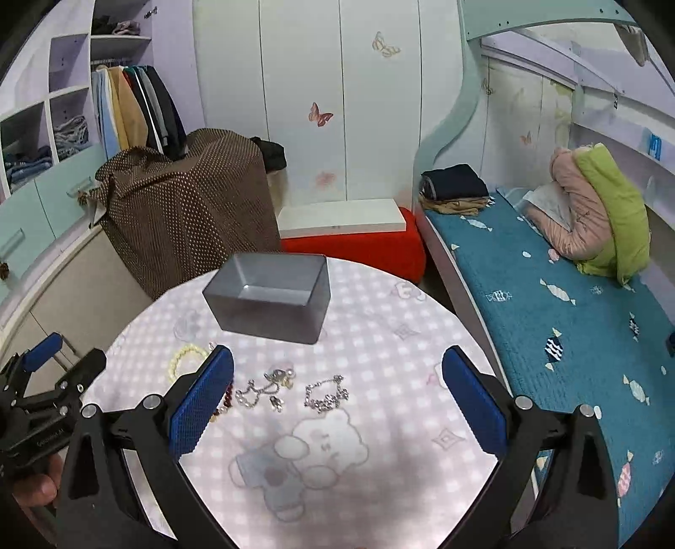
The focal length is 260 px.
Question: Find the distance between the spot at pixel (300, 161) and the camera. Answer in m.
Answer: 1.290

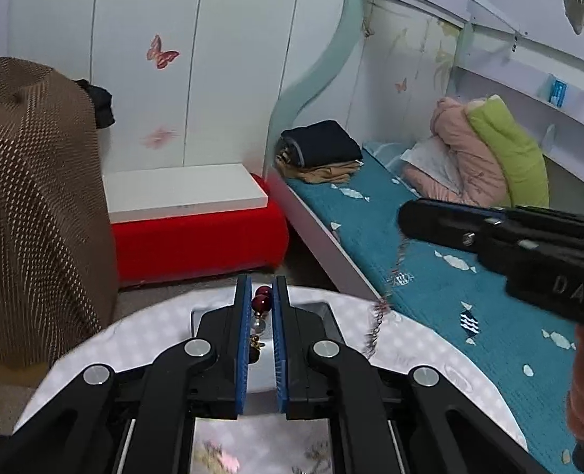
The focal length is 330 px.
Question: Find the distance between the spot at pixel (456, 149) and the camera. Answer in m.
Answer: 1.246

